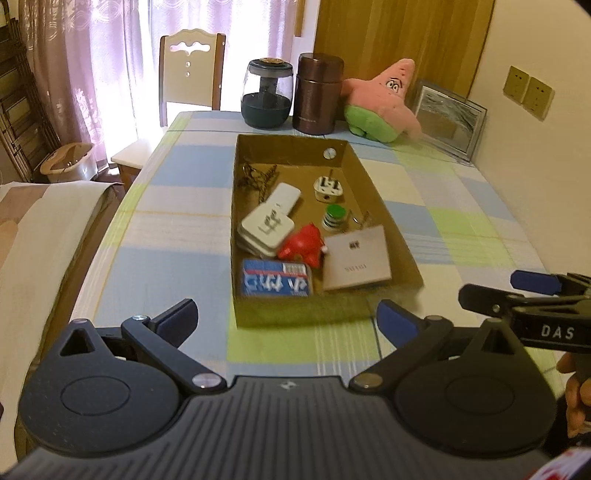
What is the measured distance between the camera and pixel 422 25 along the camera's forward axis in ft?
1.662

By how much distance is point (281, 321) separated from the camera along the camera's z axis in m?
0.296

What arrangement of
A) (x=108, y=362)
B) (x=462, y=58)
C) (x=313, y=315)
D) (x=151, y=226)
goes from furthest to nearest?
(x=462, y=58) > (x=151, y=226) > (x=313, y=315) > (x=108, y=362)

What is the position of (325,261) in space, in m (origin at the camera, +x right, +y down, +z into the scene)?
(0.050, 0.036, 0.366)

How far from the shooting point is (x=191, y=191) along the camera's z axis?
1.479 ft

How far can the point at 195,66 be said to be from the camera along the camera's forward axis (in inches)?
42.35

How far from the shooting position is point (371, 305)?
0.298m

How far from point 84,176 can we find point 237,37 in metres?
1.266

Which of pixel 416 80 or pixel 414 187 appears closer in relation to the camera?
pixel 414 187

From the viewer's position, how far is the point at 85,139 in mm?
1474

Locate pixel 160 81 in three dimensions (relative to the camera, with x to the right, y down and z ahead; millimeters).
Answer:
(-667, -803, 1173)

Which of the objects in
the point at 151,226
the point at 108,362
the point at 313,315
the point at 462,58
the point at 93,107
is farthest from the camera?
the point at 93,107

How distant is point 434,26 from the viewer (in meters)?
0.502

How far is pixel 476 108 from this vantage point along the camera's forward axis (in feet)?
1.899

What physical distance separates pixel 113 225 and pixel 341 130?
22.63 inches

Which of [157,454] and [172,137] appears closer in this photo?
[157,454]

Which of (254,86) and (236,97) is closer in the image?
(254,86)

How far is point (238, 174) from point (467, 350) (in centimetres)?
46.4

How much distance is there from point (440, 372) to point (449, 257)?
1.375 ft

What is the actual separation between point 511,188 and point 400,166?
0.318 m

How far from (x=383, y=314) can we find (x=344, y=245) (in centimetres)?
24.8

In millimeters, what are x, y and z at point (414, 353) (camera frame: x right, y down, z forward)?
(37, 35, 70)

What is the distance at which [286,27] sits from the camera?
1156 mm
